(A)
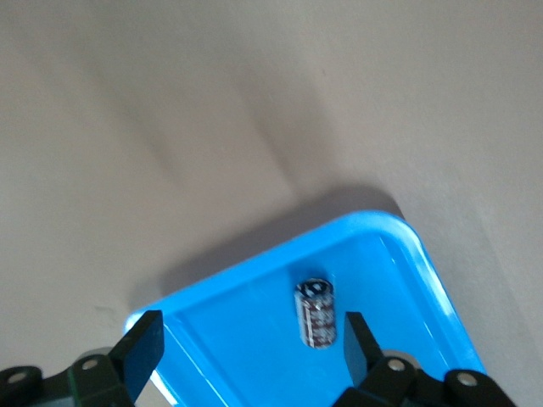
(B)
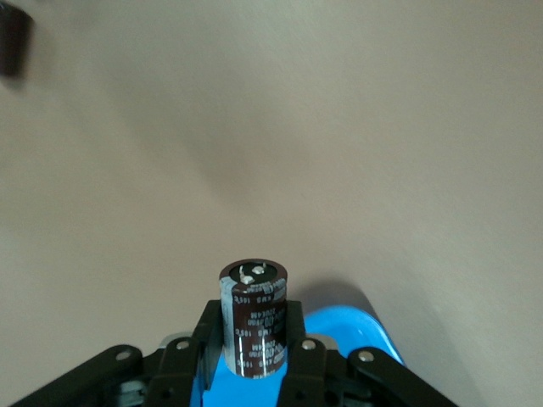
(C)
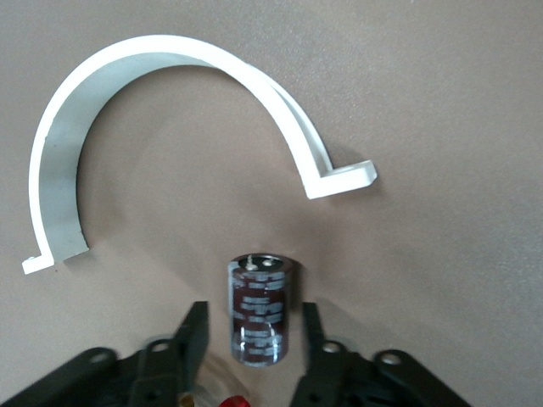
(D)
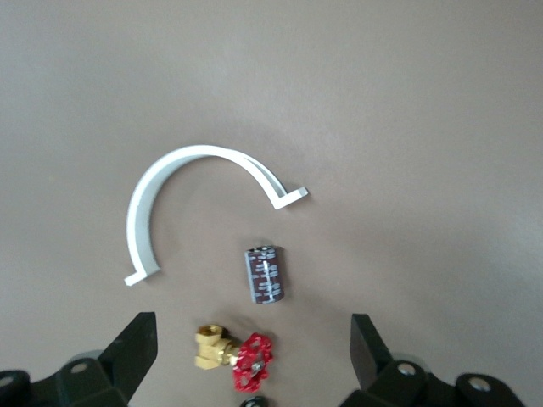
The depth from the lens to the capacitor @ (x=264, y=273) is 28 cm.
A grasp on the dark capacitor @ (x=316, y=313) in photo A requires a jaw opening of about 3 cm.
